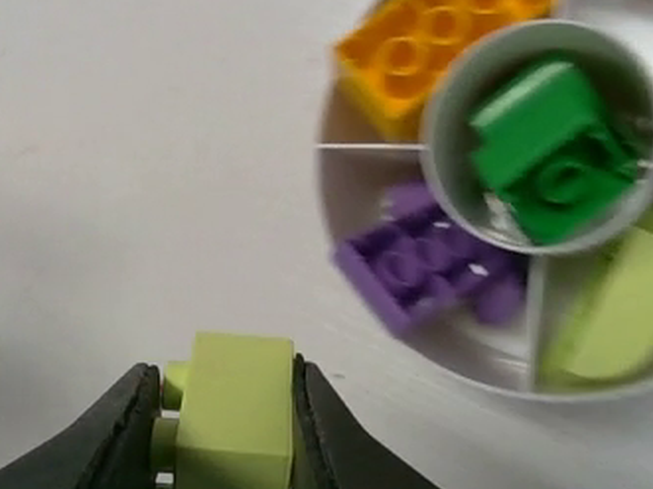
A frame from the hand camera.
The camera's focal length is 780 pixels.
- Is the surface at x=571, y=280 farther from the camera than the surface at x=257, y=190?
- nope
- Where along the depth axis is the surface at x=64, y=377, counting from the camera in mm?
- 412 millimeters
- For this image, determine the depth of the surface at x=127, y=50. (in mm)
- 403 millimeters
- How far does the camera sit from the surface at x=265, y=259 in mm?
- 371 millimeters
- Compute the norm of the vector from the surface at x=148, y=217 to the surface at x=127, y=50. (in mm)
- 89 millimeters
